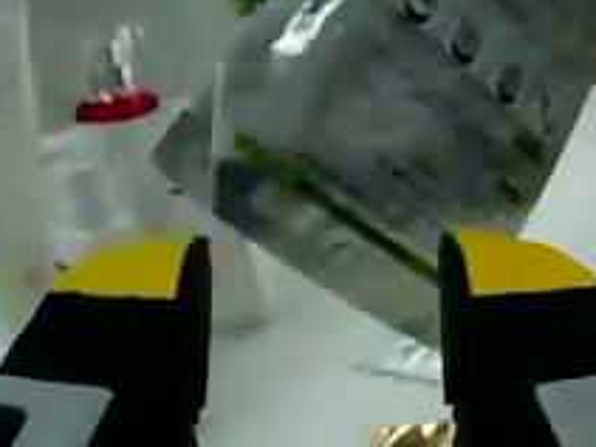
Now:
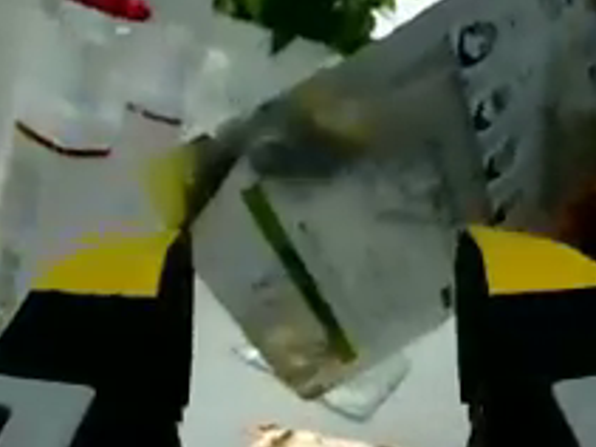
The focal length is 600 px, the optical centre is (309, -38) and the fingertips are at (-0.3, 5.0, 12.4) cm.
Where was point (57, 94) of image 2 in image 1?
[70, 227]
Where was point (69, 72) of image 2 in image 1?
[68, 206]
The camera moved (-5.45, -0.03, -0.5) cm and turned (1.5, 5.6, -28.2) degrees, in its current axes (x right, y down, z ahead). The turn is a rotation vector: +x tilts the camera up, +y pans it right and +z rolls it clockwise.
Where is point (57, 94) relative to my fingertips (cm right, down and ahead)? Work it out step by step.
Match in image 1: (70, 227)
Lens distortion: too large to triangulate
Depth: about 17.5 cm
Right of the camera: about -8.0 cm
Down from the camera: about 4.2 cm
From the fingertips = (right, down, depth) - fingertips = (-8.0, 4.2, 17.5) - (-0.3, 5.0, 12.4) = (-7.7, -0.8, 5.1) cm
Between the fingers? no
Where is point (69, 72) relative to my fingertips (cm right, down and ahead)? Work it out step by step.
Match in image 1: (68, 206)
Lens distortion: too large to triangulate
Depth: about 17.7 cm
Right of the camera: about -7.6 cm
Down from the camera: about 3.5 cm
From the fingertips = (right, down, depth) - fingertips = (-7.6, 3.5, 17.7) - (-0.3, 5.0, 12.4) = (-7.3, -1.5, 5.3) cm
Between the fingers? no
